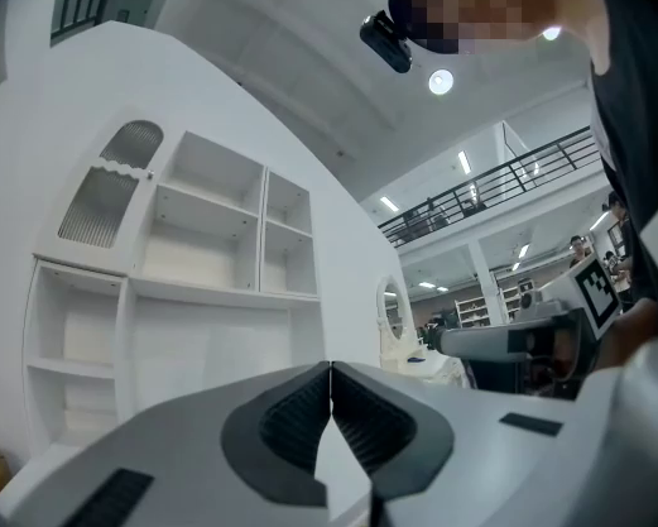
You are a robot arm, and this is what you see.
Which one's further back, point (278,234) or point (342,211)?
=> Point (342,211).
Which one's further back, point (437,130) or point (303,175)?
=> Point (437,130).
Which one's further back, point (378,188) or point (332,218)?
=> Point (378,188).
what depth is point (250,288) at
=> Approximately 0.63 m.
